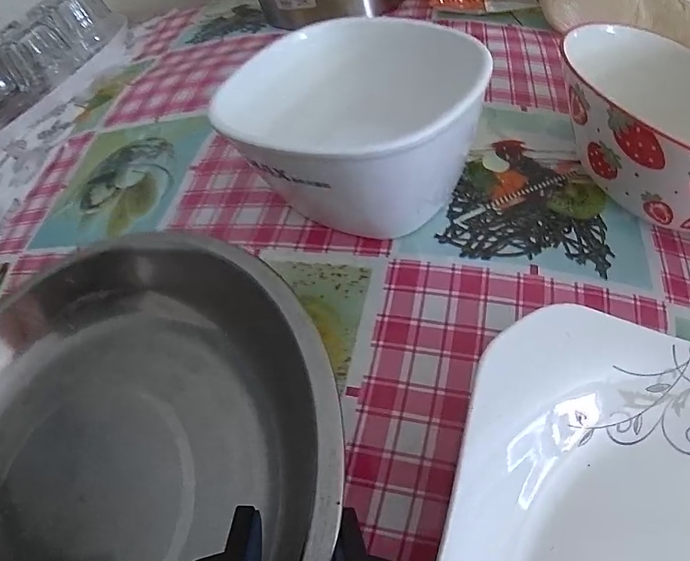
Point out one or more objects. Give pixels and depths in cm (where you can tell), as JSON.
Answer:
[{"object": "strawberry bowl", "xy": [672, 123]}, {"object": "white square plate", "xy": [649, 545], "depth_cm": 11.0}, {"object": "steel plate", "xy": [114, 439], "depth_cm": 15.7}, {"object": "white bowl", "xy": [355, 123], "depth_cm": 24.8}]

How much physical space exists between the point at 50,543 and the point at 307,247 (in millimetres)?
170

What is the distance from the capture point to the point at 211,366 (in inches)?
6.56

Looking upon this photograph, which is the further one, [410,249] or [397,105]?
[397,105]

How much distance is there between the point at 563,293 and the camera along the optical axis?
174mm

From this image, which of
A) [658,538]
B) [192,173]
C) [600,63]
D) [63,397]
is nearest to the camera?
[658,538]

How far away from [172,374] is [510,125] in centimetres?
21.4

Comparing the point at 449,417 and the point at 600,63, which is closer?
the point at 449,417

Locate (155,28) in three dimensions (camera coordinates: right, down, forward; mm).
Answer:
(-202, -311, 455)

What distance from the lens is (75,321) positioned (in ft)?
0.633

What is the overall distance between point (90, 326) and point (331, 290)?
11.2cm

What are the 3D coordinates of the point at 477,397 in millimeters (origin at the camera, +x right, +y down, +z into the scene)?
(39, 32, 127)

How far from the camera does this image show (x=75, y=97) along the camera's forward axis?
0.401 metres

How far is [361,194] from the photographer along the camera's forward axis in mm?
172

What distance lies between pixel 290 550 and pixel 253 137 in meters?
0.141

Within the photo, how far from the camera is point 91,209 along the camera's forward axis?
26.8 centimetres

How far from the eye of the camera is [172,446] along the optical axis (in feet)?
0.499

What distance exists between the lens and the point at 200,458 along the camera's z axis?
0.484ft
